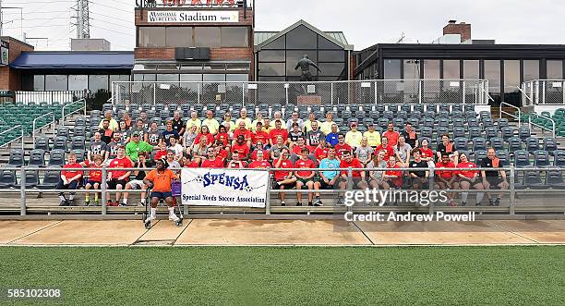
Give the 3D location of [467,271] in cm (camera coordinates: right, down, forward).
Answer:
(257, 164, 682)

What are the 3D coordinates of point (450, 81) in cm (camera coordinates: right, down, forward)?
(725, -306, 2117)

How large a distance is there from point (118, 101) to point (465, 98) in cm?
1518

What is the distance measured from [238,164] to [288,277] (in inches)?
232

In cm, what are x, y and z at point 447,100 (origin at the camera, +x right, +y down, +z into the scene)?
(712, -227, 2125)

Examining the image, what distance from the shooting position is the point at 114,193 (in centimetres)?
1165

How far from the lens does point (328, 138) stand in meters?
15.1

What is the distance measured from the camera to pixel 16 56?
35.7 metres

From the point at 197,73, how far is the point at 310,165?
1783 cm

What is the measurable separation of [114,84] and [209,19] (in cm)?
943

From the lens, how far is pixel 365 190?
11148mm

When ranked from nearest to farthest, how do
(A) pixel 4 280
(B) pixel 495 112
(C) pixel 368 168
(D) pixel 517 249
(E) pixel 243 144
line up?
(A) pixel 4 280 → (D) pixel 517 249 → (C) pixel 368 168 → (E) pixel 243 144 → (B) pixel 495 112

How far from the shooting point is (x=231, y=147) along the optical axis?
13922mm

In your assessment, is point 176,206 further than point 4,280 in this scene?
Yes

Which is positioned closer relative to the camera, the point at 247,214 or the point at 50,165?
the point at 247,214

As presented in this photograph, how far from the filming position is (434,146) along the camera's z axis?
52.0 feet

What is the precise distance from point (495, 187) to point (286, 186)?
486 cm

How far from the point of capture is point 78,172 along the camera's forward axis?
11906mm

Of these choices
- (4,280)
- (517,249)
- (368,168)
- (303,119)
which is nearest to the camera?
(4,280)

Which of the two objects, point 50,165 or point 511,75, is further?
point 511,75

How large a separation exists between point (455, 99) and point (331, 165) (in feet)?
36.6

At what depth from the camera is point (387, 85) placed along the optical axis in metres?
21.5

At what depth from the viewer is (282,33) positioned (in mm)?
29516
